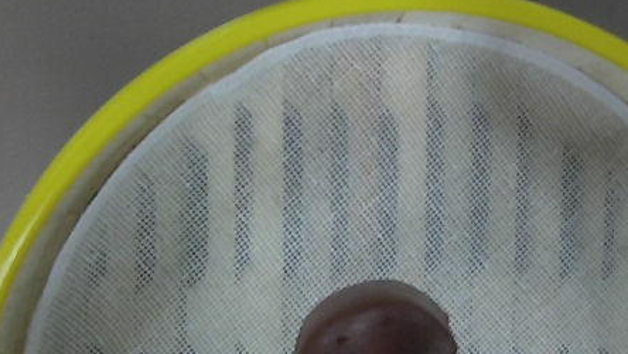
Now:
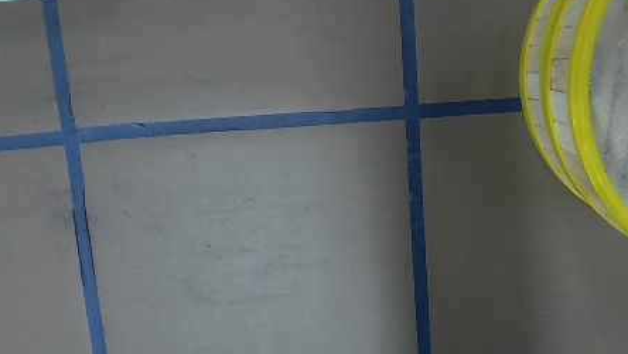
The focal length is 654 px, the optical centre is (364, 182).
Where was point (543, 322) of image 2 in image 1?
out of view
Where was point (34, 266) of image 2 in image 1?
out of view
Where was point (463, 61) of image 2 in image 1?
hidden
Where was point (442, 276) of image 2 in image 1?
out of view
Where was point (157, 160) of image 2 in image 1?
out of view
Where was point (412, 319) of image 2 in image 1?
out of view
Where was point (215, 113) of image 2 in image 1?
out of view
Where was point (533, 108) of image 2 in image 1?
out of view
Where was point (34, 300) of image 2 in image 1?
out of view
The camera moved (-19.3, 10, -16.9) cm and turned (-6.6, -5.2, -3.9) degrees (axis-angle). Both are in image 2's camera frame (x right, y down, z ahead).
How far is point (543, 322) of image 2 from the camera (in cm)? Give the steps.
Match in image 1: out of view, so can't triangulate
Estimated depth ≈ 48.7 cm
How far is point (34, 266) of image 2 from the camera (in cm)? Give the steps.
Match in image 1: out of view, so can't triangulate
Estimated depth ≈ 47.5 cm
